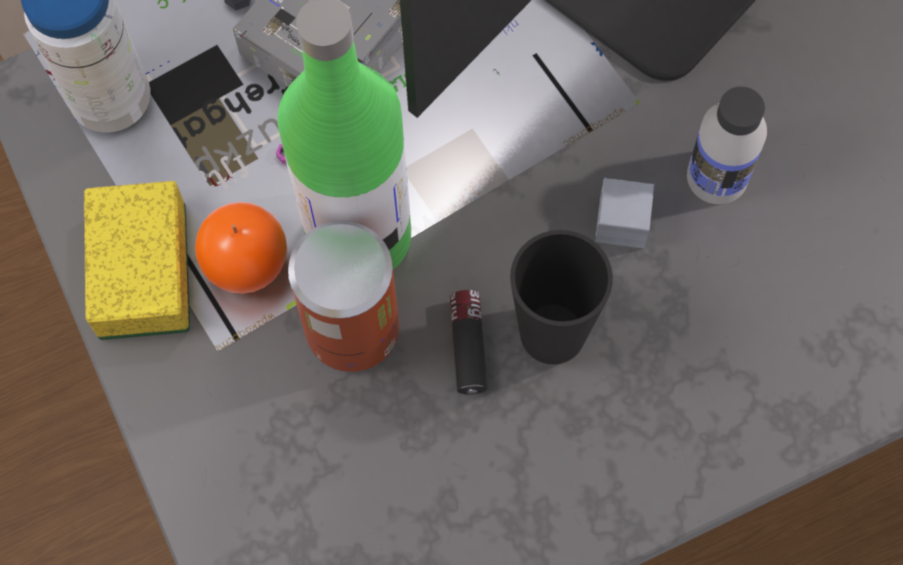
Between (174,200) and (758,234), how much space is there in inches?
16.37

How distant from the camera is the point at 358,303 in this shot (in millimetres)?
1000

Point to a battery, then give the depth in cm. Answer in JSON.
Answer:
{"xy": [468, 342], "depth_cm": 109.6}

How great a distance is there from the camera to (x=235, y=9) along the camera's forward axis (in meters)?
1.211

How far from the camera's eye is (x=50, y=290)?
6.642 ft

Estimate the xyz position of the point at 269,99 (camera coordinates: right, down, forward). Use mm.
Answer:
(-135, -136, 1186)

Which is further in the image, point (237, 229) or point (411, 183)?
point (411, 183)

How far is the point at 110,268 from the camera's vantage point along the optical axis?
1.096 m

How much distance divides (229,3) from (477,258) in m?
0.278

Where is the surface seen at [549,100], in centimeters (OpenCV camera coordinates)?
(7.3, -13.5, 118.3)

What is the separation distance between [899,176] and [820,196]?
61mm

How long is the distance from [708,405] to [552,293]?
133mm

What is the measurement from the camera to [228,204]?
110.5cm

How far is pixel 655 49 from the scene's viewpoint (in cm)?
118.6

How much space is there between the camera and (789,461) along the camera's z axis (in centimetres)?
108.6

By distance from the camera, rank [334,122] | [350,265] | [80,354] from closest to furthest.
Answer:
[334,122] < [350,265] < [80,354]

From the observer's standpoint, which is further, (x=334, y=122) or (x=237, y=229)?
(x=237, y=229)

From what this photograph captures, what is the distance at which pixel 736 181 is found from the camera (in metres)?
1.117

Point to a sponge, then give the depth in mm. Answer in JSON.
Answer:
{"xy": [136, 260], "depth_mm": 1097}
